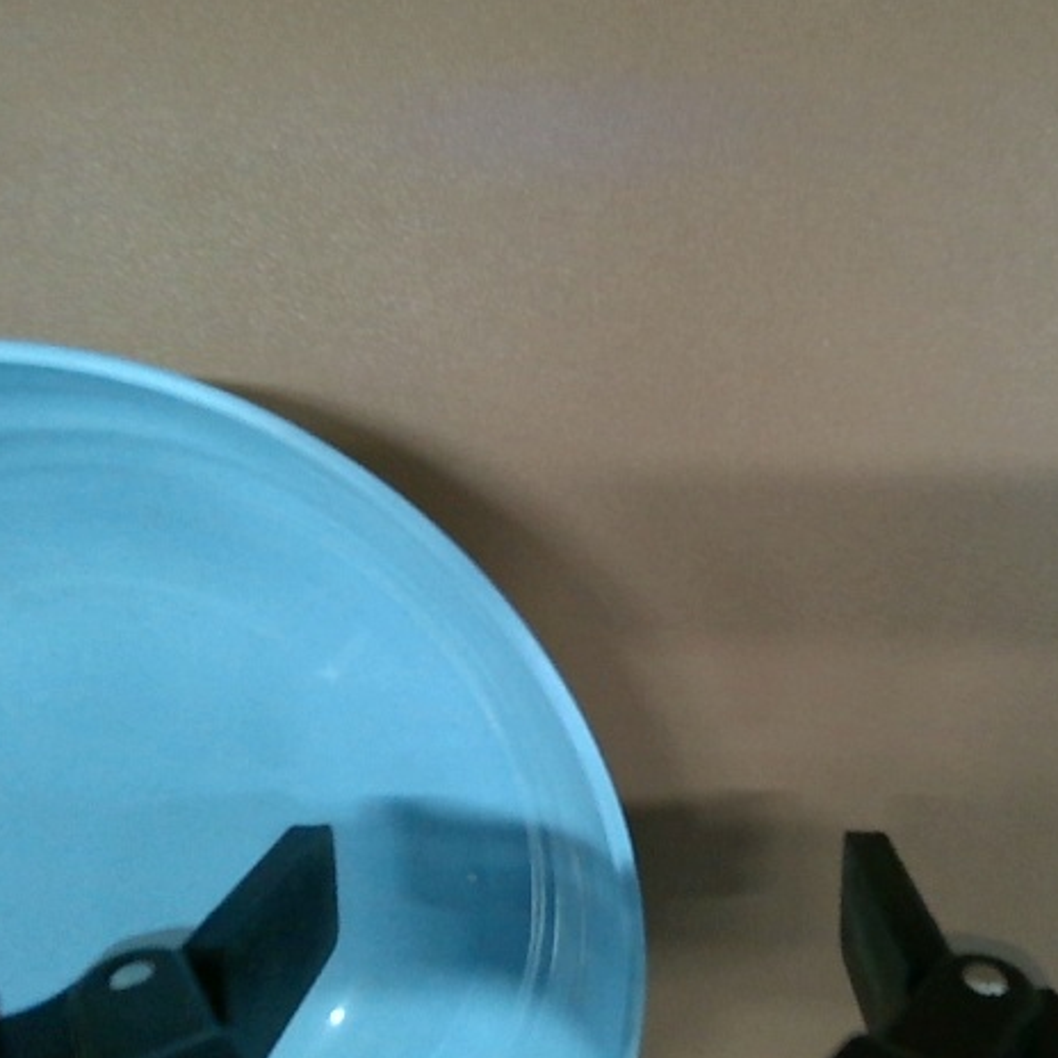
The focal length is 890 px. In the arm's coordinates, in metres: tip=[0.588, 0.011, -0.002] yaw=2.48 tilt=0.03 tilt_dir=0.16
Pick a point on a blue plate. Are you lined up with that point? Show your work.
Blue plate: at (197, 712)
Where the gripper would land: (597, 853)
Gap right in the picture ≈ -0.071 m
Gap up in the picture ≈ 0.030 m
Picture right, in the arm's axes = (cos(yaw), sin(yaw)) = (cos(2.48), sin(2.48)) = (-0.789, 0.614)
Picture up, in the arm's axes = (-sin(yaw), cos(yaw)) = (-0.614, -0.789)
Move = gap right × picture right + gap up × picture up = -0.071 × (-0.789, 0.614) + 0.030 × (-0.614, -0.789) = (0.038, -0.067) m
New position = tip + move = (0.588, 0.011) + (0.038, -0.067) = (0.626, -0.056) m
Distance to move = √(0.038² + (-0.067)²) = 0.077 m
Lined up (within 0.02 m)? 0.077 ≥ 0.02, so no
